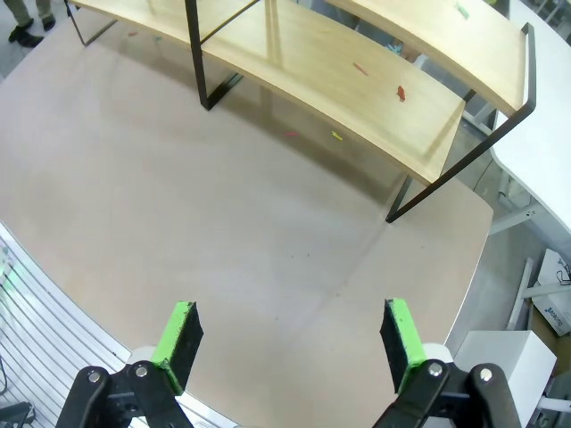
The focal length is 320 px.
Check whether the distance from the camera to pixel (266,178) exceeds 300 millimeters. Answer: Yes.
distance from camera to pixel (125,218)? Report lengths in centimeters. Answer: Around 44.1 centimeters.
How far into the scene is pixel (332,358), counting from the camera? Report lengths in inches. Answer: Around 17.1 inches.
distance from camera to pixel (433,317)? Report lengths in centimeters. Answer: Around 45.7 centimeters.
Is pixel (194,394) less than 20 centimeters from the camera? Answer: No.
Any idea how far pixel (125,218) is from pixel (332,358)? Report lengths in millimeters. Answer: Around 367 millimeters.
